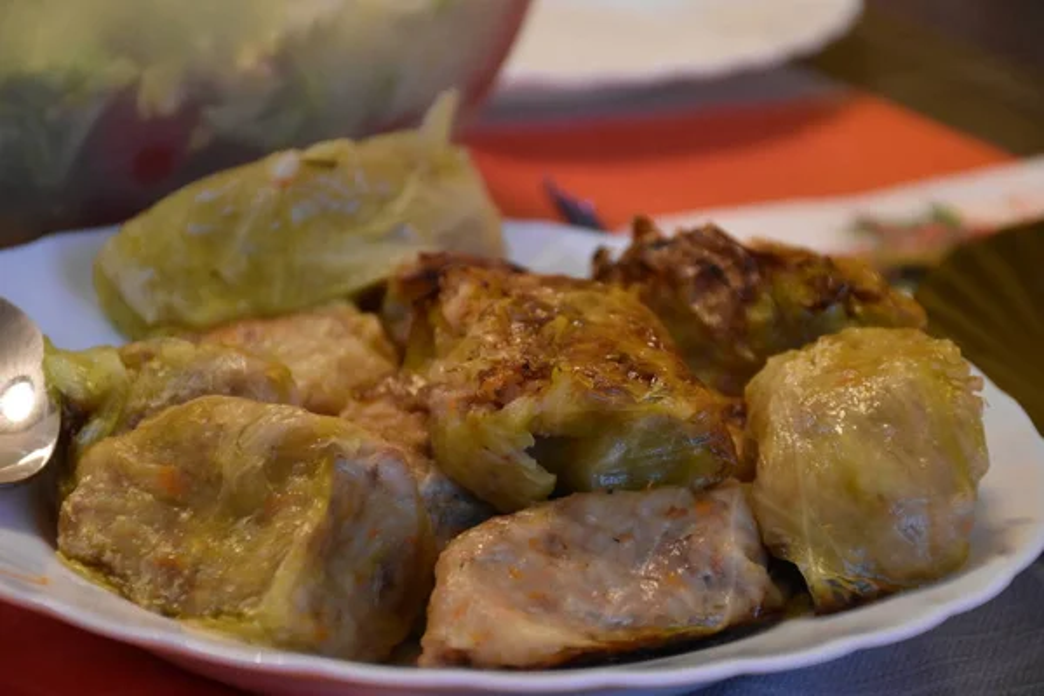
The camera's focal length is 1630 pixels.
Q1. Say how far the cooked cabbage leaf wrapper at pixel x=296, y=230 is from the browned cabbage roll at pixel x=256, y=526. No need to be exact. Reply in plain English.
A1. About 0.12 m apart.

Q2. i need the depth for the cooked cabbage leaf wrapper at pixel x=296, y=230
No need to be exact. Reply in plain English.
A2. The camera is 0.41 m from the cooked cabbage leaf wrapper at pixel x=296, y=230.

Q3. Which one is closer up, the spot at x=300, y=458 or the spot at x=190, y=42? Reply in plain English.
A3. Closer: the spot at x=300, y=458

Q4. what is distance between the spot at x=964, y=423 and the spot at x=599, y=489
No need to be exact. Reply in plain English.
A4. They're about 0.08 m apart.

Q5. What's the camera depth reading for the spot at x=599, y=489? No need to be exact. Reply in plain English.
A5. I'd say 0.32 m.

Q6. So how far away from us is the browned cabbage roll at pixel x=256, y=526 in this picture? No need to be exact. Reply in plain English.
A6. 0.32 m or so.

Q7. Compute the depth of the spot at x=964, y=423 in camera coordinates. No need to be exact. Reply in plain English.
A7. Around 0.33 m.

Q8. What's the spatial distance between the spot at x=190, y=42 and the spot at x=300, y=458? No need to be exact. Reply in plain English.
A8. I get 0.16 m.

